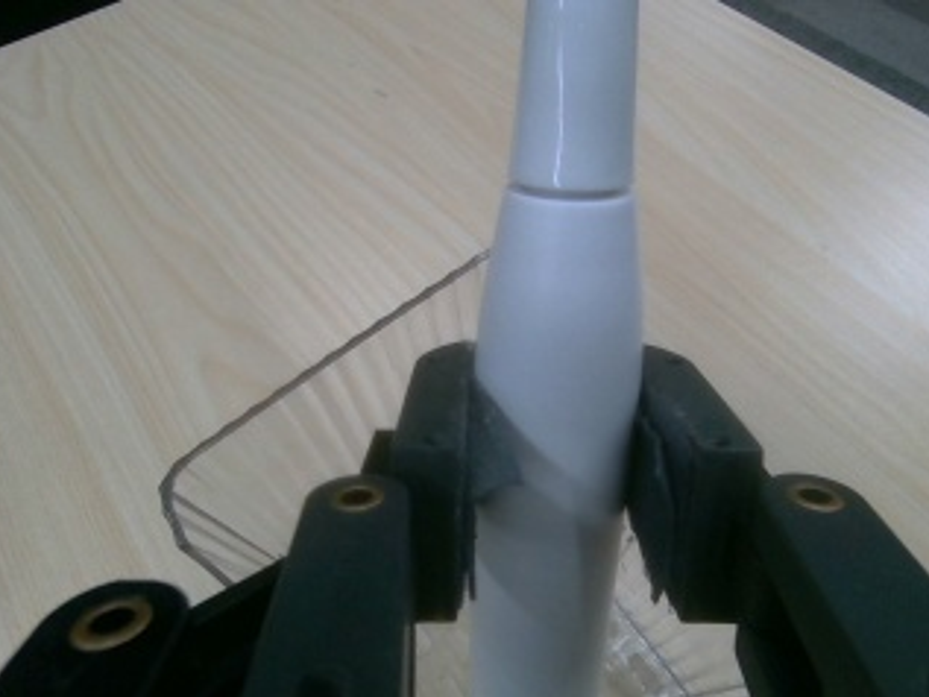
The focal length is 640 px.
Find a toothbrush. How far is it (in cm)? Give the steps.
Position in the image: (561, 306)
Opposite edges: (476, 350), (640, 352)
Size in pixels = √((640 - 476)² + (352 - 350)²) = 164 px
True size ≈ 2.2 cm
Depth = focal length × true size / size in pixels = 640 × 2.2 / 164 = 8.6 cm
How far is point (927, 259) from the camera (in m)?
0.28
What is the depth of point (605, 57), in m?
0.08
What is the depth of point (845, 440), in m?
0.23
